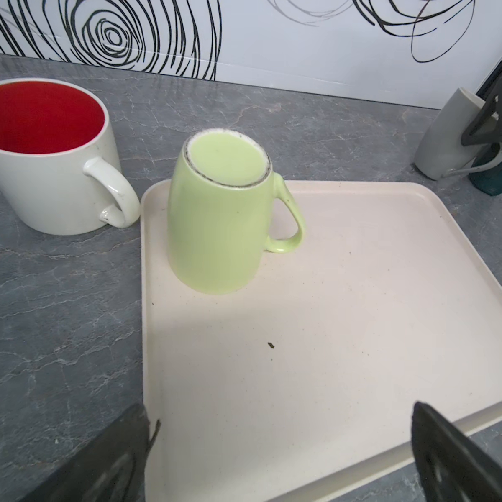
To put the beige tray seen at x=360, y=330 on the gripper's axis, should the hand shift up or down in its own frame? down
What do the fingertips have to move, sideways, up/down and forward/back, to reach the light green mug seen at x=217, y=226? left 4.3 centimeters, then up 1.9 centimeters, then forward 11.3 centimeters
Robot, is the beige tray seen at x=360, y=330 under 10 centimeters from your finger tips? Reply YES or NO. NO
